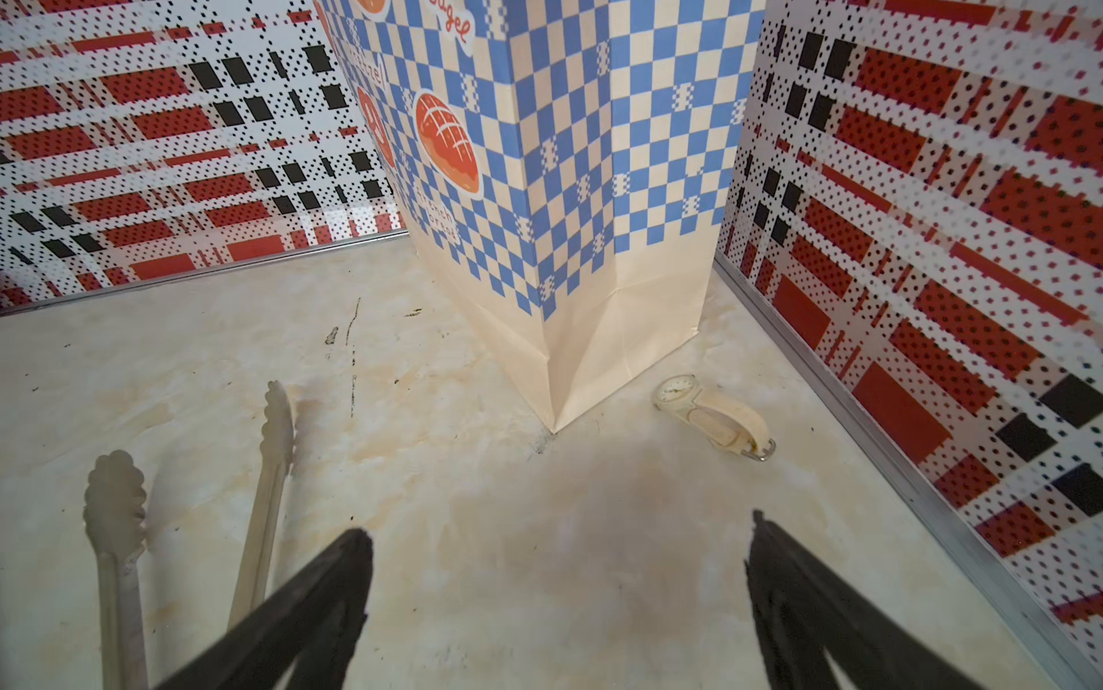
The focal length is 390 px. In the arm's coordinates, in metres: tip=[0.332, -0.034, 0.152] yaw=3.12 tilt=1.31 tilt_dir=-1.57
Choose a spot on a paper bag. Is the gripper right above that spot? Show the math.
Paper bag: pixel (553, 121)
Spot straight below the gripper: (578, 675)
Gap right in the image ≈ 0.005 m, after correcting for the viewing angle (in raw pixels, the point is left of the landing spot)
Gap up in the image ≈ 0.135 m
Image right, in the arm's axes = (cos(yaw), sin(yaw)) = (cos(3.12), sin(3.12)) = (-1.000, 0.022)
Image up, in the arm's axes = (-sin(yaw), cos(yaw)) = (-0.022, -1.000)
Move = gap right * image right + gap up * image up = 0.005 * (-1.000, 0.022) + 0.135 * (-0.022, -1.000) = (-0.008, -0.135) m
Target = tip + move = (0.332, -0.034) + (-0.008, -0.135) = (0.324, -0.169) m
Distance to move = sqrt((-0.008)^2 + (-0.135)^2) = 0.135 m
Lined up (within 0.02 m)? 0.135 >= 0.02, so no
